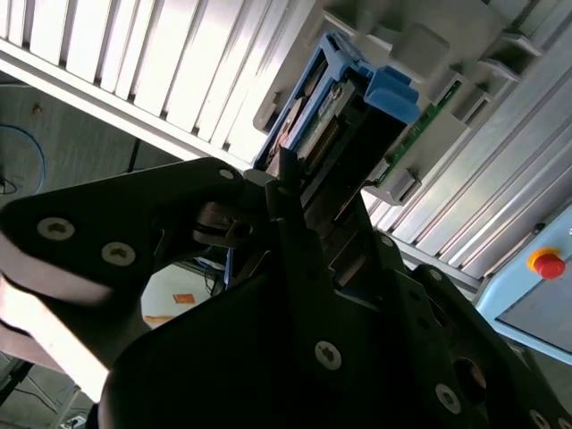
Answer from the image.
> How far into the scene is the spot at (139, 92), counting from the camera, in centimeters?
39.6 cm
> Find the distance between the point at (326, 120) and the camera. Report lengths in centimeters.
14.8 cm
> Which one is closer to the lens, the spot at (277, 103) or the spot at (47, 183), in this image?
the spot at (277, 103)
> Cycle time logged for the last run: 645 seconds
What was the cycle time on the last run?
The last run's cycle time was 645 seconds.
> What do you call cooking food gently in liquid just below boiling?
Simmering
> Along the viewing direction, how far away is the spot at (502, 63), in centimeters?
31.5 cm
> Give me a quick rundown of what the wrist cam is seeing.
A black gripper with visible screws fills the lower part of the view, reaching toward a blue and black part by a light grey housing with a strip of green circuit board. Behind it is a ridged, silvery metal surface. A light blue panel with a red button sits at the right edge, and the floor with some cables shows on the left.
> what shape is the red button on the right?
Round, like a mushroom cap
